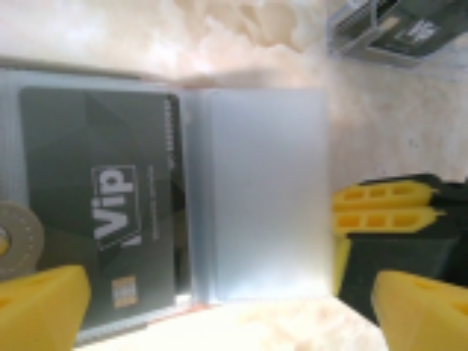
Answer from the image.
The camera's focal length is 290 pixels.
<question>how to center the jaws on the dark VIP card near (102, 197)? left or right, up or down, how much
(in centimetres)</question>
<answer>4.7 cm to the left / 1.9 cm up</answer>
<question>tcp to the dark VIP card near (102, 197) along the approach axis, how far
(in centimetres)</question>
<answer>2.2 cm</answer>
